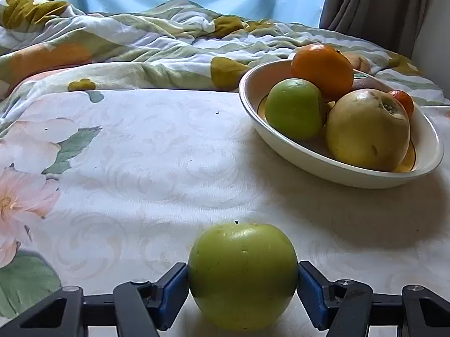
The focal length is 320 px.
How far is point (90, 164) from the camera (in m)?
0.222
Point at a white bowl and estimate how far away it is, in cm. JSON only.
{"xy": [312, 157], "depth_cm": 20.3}
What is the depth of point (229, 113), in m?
0.285
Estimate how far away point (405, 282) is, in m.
0.180
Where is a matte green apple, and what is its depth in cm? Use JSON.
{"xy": [241, 267], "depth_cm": 12.0}
